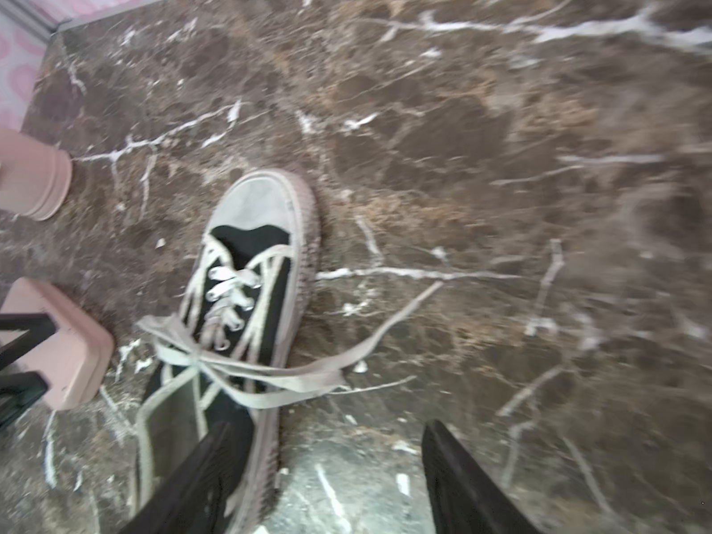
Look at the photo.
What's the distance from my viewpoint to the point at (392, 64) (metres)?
0.241 metres

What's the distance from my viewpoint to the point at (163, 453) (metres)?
0.170 metres

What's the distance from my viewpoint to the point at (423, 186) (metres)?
0.217 metres

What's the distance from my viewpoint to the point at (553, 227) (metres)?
0.190 metres

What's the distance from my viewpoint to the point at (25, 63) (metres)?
0.457 metres

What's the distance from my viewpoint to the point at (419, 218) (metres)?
0.214 metres

